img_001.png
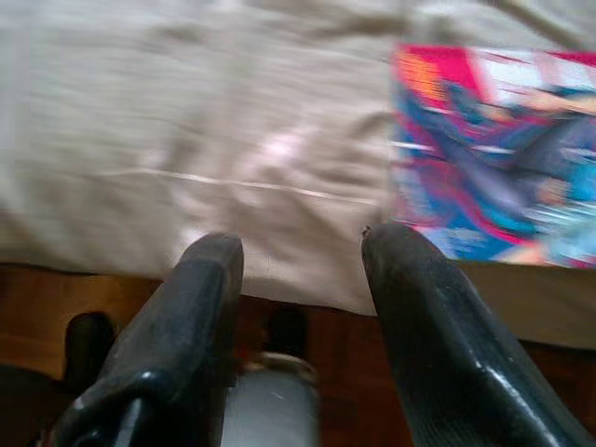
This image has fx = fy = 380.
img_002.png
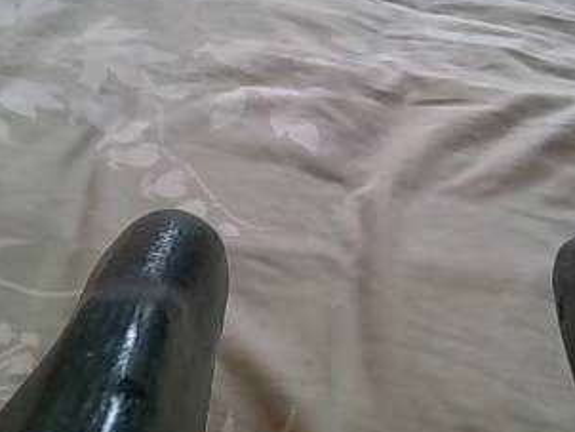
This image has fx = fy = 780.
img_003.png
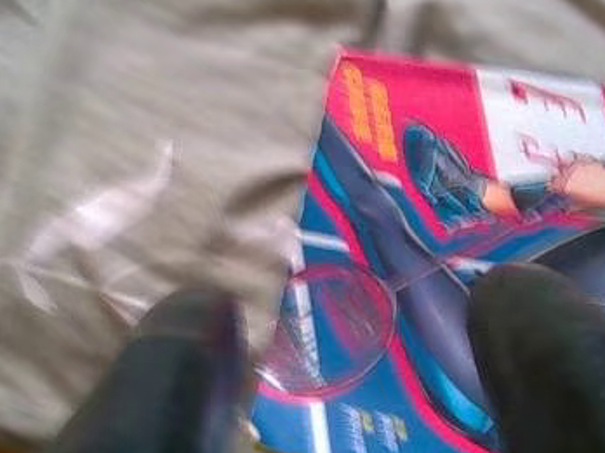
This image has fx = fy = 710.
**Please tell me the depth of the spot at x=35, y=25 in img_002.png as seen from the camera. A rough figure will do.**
0.50 m

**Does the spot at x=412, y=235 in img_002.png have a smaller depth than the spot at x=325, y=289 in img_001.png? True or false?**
False

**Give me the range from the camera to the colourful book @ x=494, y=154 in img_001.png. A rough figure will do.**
0.24 m

